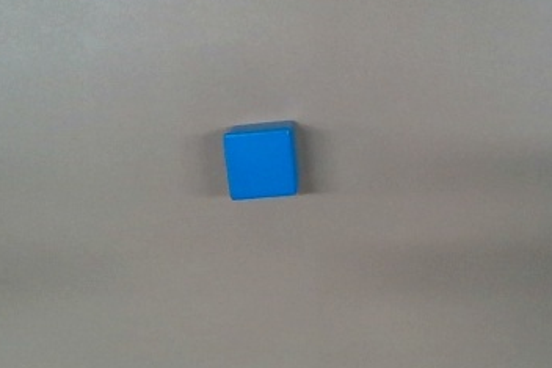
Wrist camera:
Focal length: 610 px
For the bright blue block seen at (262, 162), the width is 5.0 centimetres.
